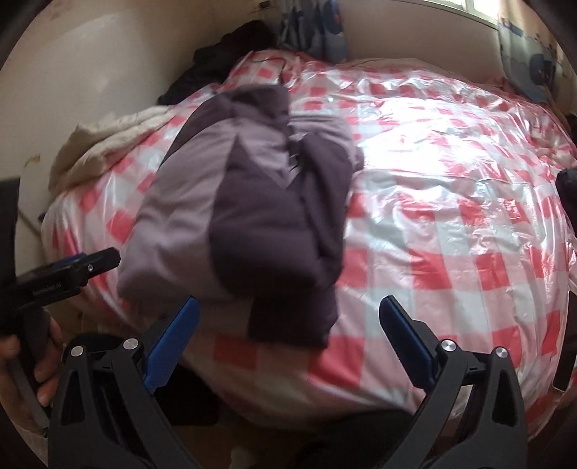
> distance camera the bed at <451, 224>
It's 24.7 centimetres away.
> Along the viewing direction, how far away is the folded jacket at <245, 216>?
Close to 15.8 centimetres.
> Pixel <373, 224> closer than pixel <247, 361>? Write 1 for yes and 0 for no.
0
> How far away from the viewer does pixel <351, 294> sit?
It's 22.4 centimetres away.
